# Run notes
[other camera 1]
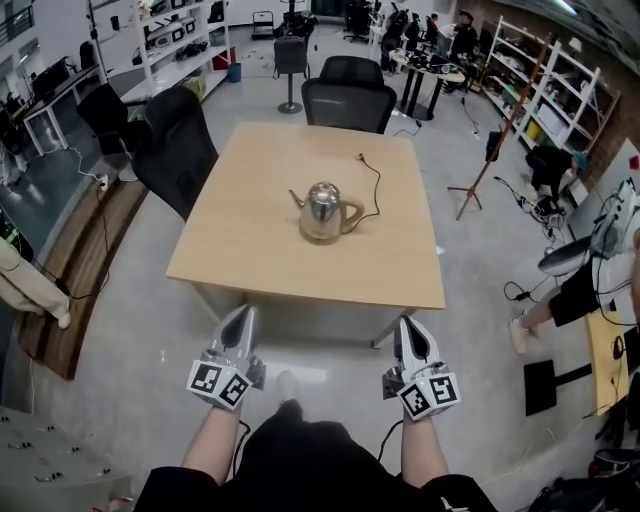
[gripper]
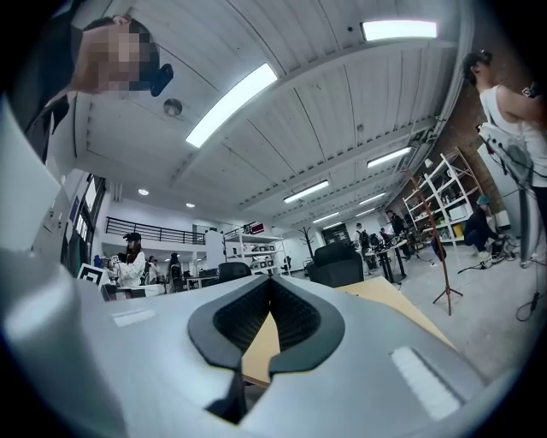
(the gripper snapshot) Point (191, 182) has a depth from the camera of 2.10 m.
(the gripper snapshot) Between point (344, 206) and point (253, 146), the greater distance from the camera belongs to point (344, 206).
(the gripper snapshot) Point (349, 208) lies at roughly 3.99 m from the camera.
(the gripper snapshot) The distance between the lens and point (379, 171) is 2.95 m.
